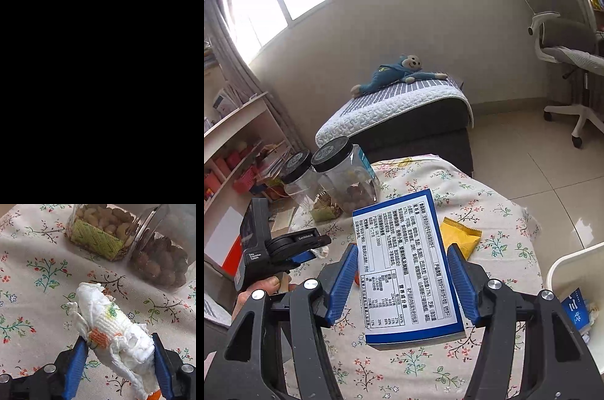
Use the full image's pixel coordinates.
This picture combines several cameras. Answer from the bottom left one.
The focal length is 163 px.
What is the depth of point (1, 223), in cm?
19.3
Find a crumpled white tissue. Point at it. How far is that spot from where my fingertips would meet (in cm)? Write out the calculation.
Where the fingertips would meet: at (118, 340), depth ≈ 13.1 cm
Crumpled white tissue: at (114, 334), depth ≈ 9.8 cm
Forward = object depth − fingertip depth = 9.8 − 13.1 = -3.3 cm
Right of the fingertips ≈ -0.2 cm
Down from the fingertips ≈ -1.3 cm
Distance = √(forward² + right² + down²) = √((-3.3)² + (-0.2)² + (-1.3)²) = 3.6 cm
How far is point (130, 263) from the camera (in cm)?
22.3
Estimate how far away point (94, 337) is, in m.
0.098
